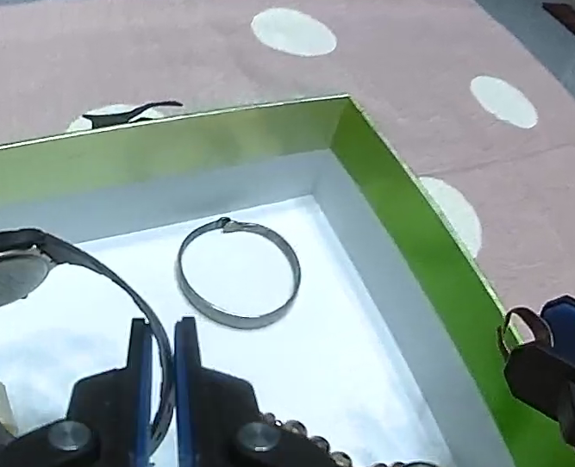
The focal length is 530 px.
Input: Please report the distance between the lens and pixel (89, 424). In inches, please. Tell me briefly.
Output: The range from the camera to pixel (89, 424) is 3.3in.
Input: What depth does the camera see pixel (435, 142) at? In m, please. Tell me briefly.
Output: The range from the camera to pixel (435, 142) is 0.372m.
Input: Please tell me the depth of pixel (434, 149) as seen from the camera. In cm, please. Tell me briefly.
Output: Pixel (434, 149) lies at roughly 36.6cm from the camera.
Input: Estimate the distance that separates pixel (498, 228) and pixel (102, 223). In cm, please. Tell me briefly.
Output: The straight-line distance between pixel (498, 228) and pixel (102, 223) is 24.7cm.
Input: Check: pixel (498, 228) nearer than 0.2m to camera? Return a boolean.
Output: false
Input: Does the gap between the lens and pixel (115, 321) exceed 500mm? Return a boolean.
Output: false
